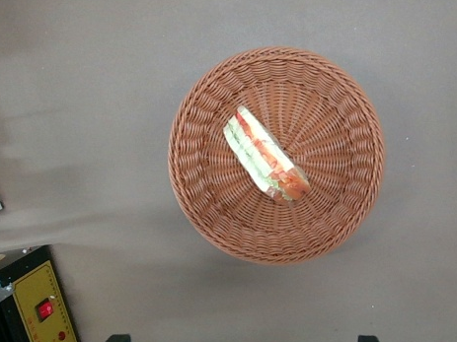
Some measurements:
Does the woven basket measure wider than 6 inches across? yep
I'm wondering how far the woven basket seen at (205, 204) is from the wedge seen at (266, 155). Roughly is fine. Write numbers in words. six inches
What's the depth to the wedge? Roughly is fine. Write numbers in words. eighteen inches
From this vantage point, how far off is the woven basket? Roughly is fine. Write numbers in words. twenty-two inches
